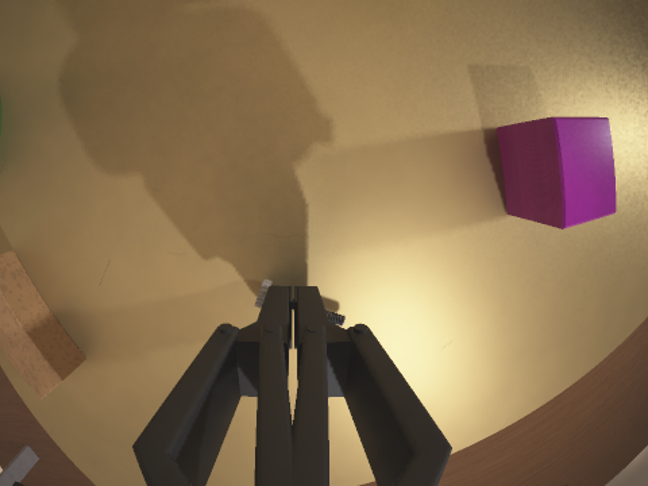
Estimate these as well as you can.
Determine the distance from the cube at column 559, row 170 to the box at column 24, row 324. Report lengths in inches. A rough figure will do.
12
The spot at pixel column 477, row 462 or the box at column 24, row 324, farther from camera?
spot at pixel column 477, row 462
With the spot at pixel column 107, row 104 as zero, what's the depth of the spot at pixel column 70, row 470? Report lengths in inches. A rough figure will do.
42
Please tell me whether the cube at column 559, row 170 or the spot at pixel column 185, row 366 is farther from the camera.
spot at pixel column 185, row 366
Give me the depth of the spot at pixel column 168, row 357. Report lengths in inches. A rough figure will do.
6
Find the real distance, not the image one, between the spot at pixel column 70, row 470 and the spot at pixel column 477, row 462. Report lengths in inches. A rough figure will do.
106
How much distance separates the camera from the spot at pixel column 431, row 270? Report lengths in inches. A rough figure will do.
6
Find the distance between the spot at pixel column 8, row 62 and the camera. Report lengths in inches. A rough figure will do.
4
